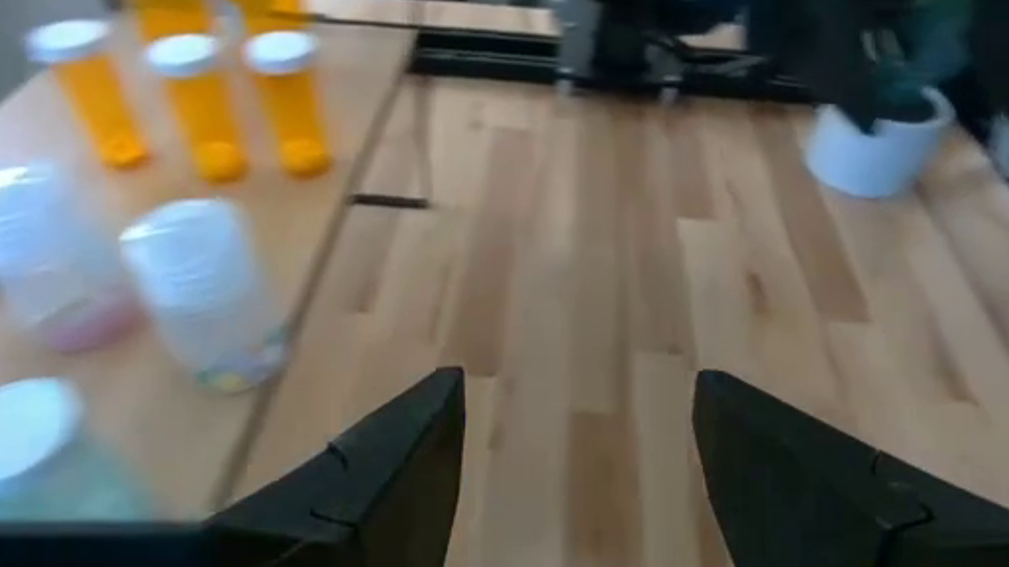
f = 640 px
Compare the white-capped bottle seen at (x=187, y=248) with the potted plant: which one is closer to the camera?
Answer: The white-capped bottle.
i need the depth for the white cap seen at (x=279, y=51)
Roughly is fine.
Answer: Approximately 26 cm.
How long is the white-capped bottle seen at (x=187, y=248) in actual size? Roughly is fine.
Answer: Approximately 6 cm.
